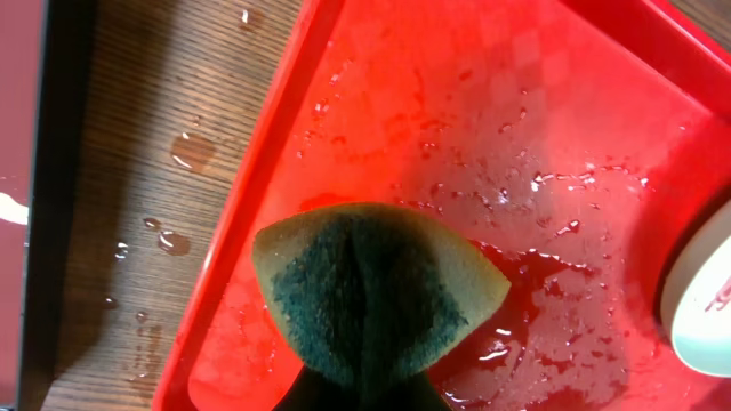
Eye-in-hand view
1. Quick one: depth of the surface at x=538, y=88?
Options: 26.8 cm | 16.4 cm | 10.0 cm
16.4 cm
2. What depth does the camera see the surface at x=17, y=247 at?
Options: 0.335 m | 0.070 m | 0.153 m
0.153 m
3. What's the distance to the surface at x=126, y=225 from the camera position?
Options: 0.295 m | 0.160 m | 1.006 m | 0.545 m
0.160 m
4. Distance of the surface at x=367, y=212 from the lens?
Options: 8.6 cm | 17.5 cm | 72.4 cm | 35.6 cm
8.6 cm
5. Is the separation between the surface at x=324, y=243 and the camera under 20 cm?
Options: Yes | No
Yes
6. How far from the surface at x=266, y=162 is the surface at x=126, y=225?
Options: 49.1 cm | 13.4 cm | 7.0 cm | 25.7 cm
7.0 cm
